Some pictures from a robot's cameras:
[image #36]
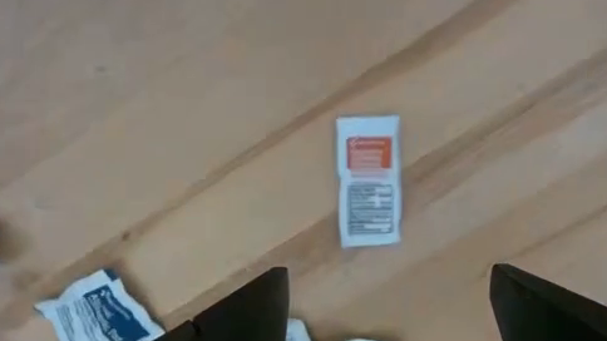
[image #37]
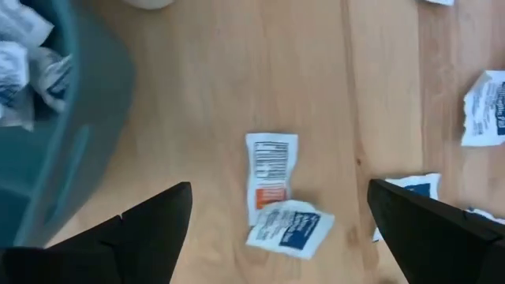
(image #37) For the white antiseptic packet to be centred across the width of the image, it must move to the left.
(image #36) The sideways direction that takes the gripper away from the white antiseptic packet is right.
